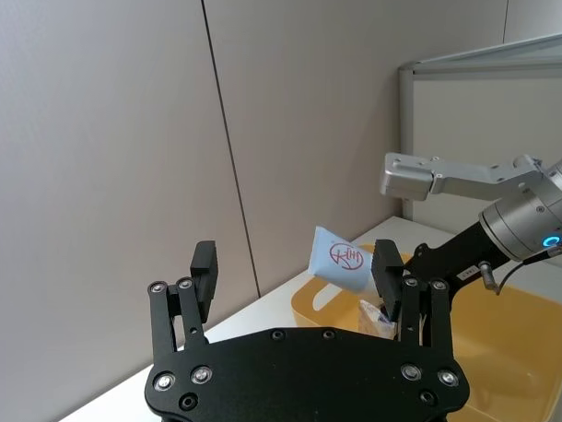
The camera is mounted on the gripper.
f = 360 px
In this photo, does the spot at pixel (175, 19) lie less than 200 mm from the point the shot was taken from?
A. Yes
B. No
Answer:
B
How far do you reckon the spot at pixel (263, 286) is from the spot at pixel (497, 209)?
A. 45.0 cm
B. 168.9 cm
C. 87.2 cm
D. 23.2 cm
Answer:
A
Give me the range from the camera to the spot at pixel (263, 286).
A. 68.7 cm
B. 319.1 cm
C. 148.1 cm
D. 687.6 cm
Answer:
A
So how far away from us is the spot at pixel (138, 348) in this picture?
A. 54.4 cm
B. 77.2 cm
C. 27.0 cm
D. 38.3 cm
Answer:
A
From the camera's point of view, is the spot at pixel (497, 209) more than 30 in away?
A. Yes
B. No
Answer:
B
